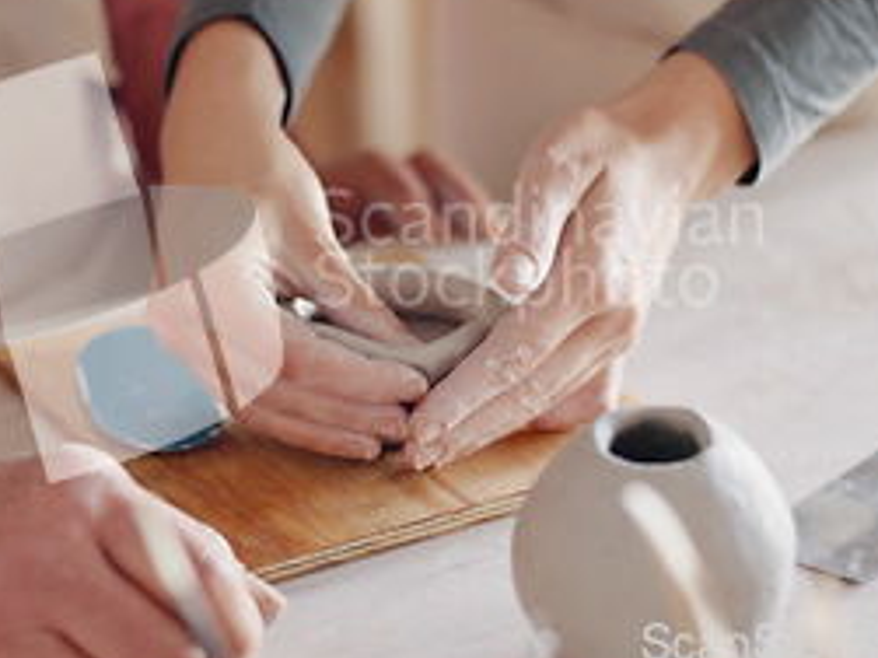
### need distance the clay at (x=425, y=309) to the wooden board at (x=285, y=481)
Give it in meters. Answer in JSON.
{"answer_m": 0.105}

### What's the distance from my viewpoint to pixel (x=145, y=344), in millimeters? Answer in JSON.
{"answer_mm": 1215}

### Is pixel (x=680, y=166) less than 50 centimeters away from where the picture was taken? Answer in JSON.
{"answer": false}

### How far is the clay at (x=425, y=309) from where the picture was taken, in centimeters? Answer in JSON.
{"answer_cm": 117.2}

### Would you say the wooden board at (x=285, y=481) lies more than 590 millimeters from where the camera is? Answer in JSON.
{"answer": true}

